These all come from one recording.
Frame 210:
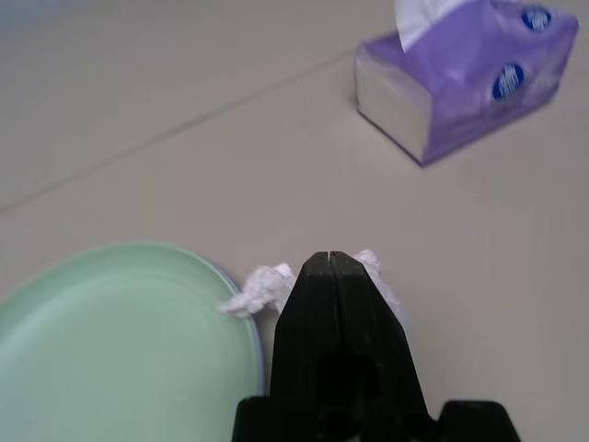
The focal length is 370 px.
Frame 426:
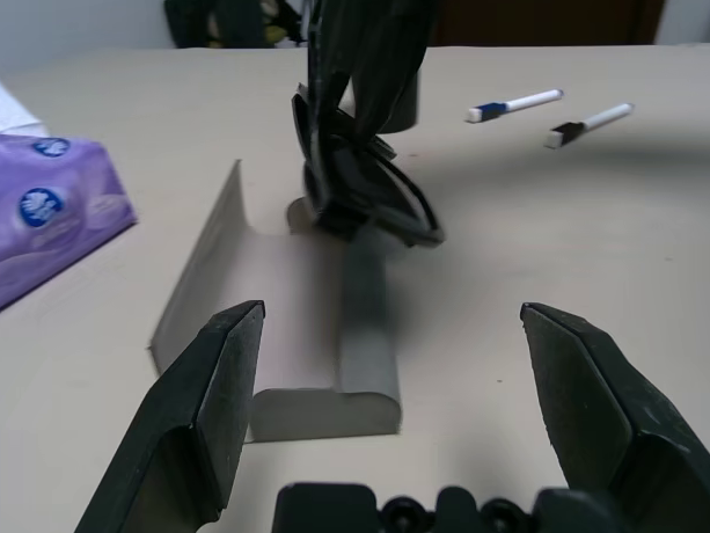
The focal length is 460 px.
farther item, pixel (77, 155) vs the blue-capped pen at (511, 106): blue-capped pen at (511, 106)
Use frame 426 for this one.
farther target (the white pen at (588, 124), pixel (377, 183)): white pen at (588, 124)
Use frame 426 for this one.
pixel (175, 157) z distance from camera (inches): 17.0
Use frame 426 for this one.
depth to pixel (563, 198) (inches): 11.6
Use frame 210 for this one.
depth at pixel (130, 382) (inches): 7.9
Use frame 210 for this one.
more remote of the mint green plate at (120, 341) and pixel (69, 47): pixel (69, 47)
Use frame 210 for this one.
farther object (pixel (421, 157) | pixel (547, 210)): pixel (421, 157)
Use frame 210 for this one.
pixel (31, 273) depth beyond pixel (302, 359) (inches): 8.4
